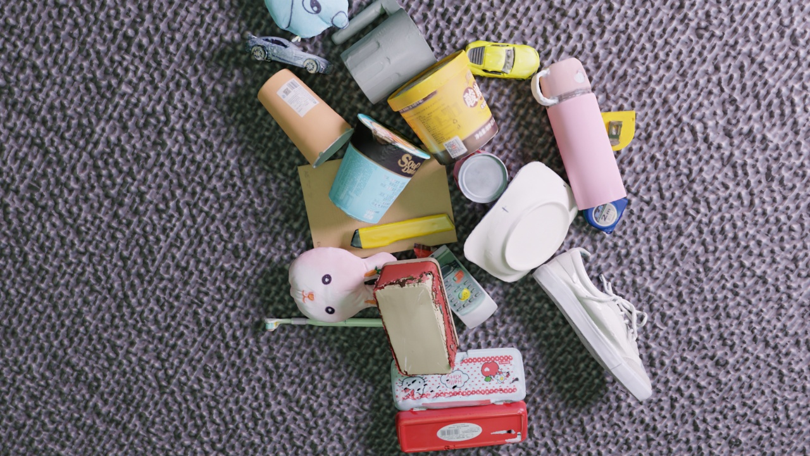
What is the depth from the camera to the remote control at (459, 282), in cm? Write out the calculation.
Edge pixels: (429, 255), (485, 320)
Physical span across the view ≈ 12.5 cm
Span in pixels = √((485 − 429)² + (320 − 255)²) = 86 px
Focal length ≈ 580 px
Distance = focal length × physical span ÷ span in pixels = 580 × 12.5 ÷ 86 = 84.3 cm
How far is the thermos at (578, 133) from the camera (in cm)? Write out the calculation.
Edge pixels: (551, 64), (607, 203)
Physical span across the view ≈ 20.2 cm
Span in pixels = √((607 − 551)² + (203 − 64)²) = 150 px
Distance = focal length × physical span ÷ span in pixels = 580 × 20.2 ÷ 150 = 78.1 cm
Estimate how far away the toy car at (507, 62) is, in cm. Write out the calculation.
Edge pixels: (468, 57), (539, 64)
Physical span across the view ≈ 9.9 cm
Span in pixels = √((539 − 468)² + (64 − 57)²) = 71 px
Distance = focal length × physical span ÷ span in pixels = 580 × 9.9 ÷ 71 = 80.9 cm
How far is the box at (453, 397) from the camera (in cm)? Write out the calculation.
Edge pixels: (392, 396), (525, 396)
Physical span across the view ≈ 20.0 cm
Span in pixels = 525 − 392 = 133 px
Distance = focal length × physical span ÷ span in pixels = 580 × 20.0 ÷ 133 = 87.2 cm
